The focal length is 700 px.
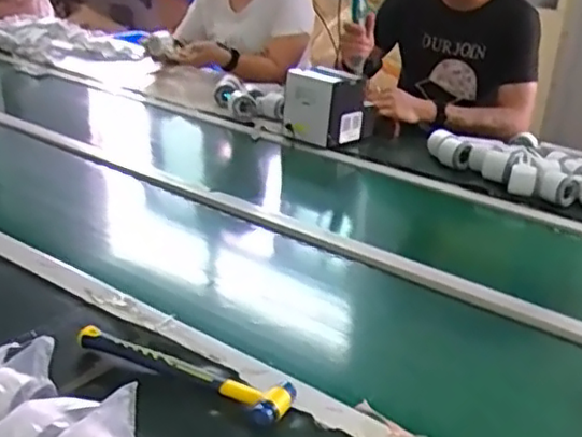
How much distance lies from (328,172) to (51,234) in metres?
0.584

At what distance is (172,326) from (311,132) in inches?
28.61

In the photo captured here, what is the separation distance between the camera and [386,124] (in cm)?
164.3

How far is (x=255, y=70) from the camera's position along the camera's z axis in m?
1.995

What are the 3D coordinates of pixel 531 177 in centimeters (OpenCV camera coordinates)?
(44.9, -7.7, 128.3)

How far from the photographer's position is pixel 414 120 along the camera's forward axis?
1605mm

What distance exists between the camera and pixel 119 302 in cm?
86.3

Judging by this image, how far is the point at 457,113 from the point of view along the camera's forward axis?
5.453ft

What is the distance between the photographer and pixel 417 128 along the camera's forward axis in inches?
63.08

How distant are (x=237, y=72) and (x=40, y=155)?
2.356 ft

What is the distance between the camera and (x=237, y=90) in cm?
167.4

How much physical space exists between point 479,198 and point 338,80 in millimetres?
366

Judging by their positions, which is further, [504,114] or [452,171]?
[504,114]

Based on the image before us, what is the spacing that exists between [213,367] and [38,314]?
0.233 m

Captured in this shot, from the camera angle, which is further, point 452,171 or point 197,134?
point 197,134

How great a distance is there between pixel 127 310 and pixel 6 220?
0.613 metres

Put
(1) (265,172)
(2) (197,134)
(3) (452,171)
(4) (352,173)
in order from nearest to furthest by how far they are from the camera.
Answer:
(3) (452,171), (4) (352,173), (2) (197,134), (1) (265,172)

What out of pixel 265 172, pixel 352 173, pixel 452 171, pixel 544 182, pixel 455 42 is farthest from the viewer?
pixel 265 172

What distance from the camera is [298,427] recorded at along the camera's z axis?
68.1cm

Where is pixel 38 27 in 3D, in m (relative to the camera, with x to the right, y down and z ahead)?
(-0.778, -0.589, 2.206)

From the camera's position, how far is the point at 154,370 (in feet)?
2.383

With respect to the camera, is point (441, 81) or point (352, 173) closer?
point (352, 173)

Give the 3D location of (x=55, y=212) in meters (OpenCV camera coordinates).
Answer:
(-0.443, -0.011, 1.342)
